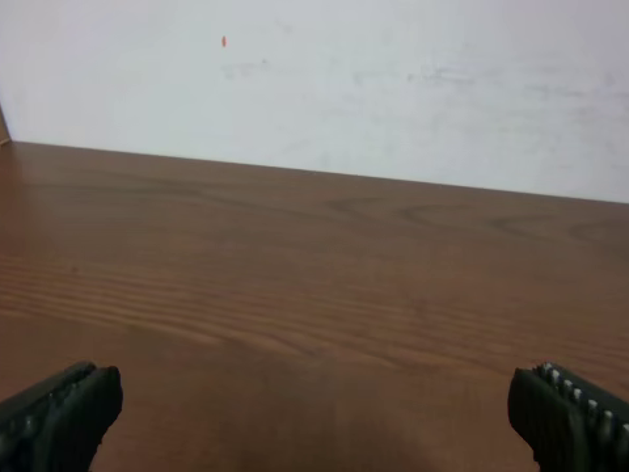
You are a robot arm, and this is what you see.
Operator: the depth at the white wall at (419, 79)? Measure in millimeters. Number only.
Robot: 540
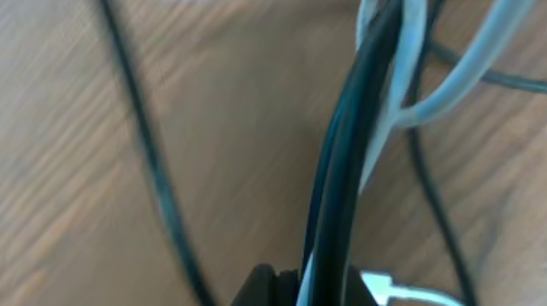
Operator: the depth at point (511, 64)? Measure in millimeters. Number only.
Robot: 215
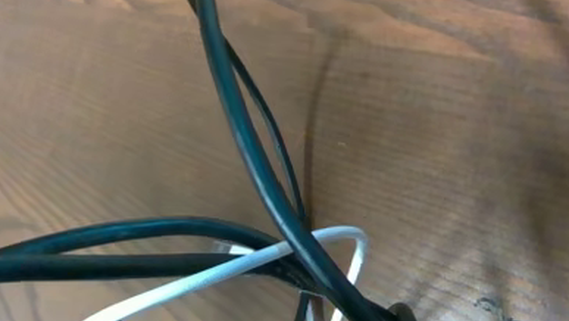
Operator: the depth at point (477, 276)? Measure in millimeters. Number only.
Robot: 183
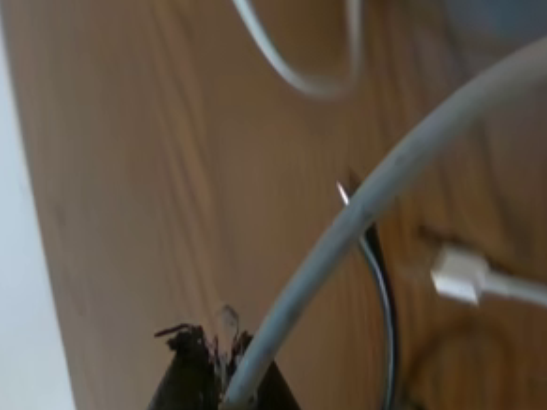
Operator: the depth at point (59, 93)? Measure in millimeters. Number only.
Robot: 460
